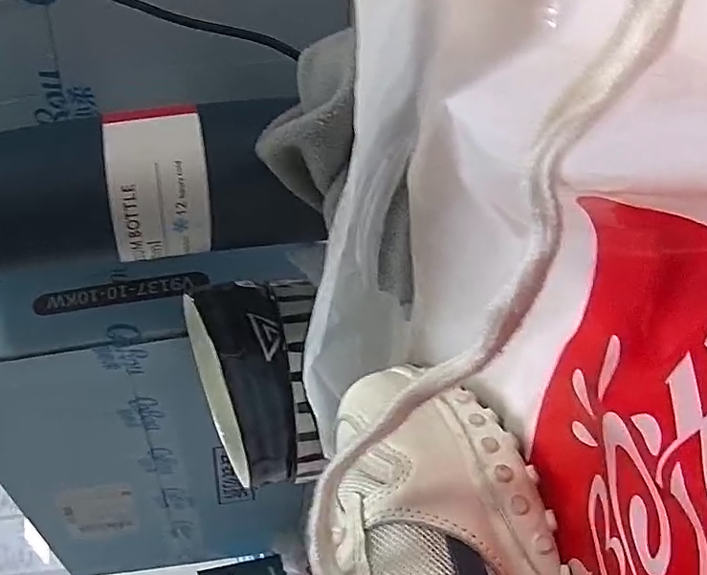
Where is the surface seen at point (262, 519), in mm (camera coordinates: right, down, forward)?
(-96, 251, 741)

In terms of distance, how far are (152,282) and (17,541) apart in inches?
83.13

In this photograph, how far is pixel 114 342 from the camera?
1.456 feet

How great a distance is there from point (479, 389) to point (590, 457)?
64 mm

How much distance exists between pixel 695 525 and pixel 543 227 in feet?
0.21

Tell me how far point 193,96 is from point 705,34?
0.27m

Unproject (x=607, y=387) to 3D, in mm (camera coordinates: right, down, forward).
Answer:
(59, 21, 157)

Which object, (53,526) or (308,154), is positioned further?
(53,526)

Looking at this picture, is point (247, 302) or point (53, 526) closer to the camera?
point (247, 302)

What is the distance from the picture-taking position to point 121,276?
1.559 ft

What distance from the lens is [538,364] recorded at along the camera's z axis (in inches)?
7.66

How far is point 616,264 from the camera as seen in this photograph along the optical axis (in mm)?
152

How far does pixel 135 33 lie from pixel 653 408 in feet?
0.91

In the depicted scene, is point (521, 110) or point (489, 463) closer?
point (521, 110)

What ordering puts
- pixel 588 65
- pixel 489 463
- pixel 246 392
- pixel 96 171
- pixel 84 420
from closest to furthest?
pixel 588 65 < pixel 489 463 < pixel 96 171 < pixel 246 392 < pixel 84 420

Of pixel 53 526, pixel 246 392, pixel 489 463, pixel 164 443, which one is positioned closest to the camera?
pixel 489 463

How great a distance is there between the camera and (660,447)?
0.13 meters

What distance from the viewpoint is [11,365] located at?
432 millimetres

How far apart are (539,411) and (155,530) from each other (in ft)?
2.03

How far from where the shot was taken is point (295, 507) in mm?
738

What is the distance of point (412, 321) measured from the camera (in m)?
0.26

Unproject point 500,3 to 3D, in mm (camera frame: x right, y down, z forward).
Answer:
(37, -69, 162)

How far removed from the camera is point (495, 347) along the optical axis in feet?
0.49
